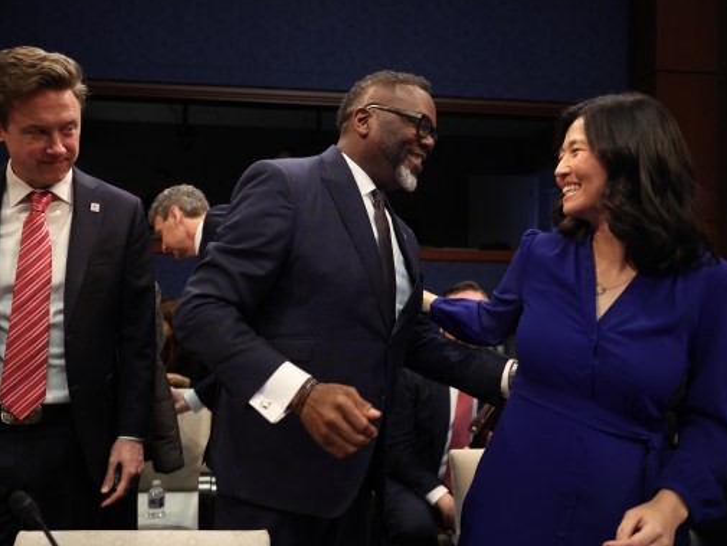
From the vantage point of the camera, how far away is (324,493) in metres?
1.52

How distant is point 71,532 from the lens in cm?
135

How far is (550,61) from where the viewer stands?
5866mm

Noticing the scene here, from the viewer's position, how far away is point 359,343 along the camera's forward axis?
154 centimetres

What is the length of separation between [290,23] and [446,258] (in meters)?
1.91

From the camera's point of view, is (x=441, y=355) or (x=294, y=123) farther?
(x=294, y=123)

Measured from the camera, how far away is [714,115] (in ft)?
18.5

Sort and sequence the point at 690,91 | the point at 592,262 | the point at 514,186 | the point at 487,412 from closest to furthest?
the point at 592,262, the point at 487,412, the point at 690,91, the point at 514,186

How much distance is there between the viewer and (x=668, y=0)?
558 cm

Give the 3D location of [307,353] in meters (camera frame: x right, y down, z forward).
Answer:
(-0.10, 0.14, 1.49)

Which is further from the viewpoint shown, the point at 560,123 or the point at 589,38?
the point at 589,38

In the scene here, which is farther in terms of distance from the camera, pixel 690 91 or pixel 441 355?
pixel 690 91

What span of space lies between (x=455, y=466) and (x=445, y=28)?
13.0 ft

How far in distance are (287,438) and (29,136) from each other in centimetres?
80

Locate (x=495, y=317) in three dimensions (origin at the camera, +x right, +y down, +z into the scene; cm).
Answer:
(26, 9, 164)

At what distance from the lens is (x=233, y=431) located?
1.56 m

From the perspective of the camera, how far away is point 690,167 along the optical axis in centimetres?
145

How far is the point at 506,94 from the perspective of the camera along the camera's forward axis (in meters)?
5.84

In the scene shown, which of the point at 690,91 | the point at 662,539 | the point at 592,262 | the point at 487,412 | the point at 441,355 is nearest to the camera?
the point at 662,539

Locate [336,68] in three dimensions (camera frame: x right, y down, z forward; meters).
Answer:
(-0.19, -1.38, 5.66)

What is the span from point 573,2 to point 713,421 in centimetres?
508

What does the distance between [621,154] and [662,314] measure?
278 mm

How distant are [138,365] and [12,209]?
412 millimetres
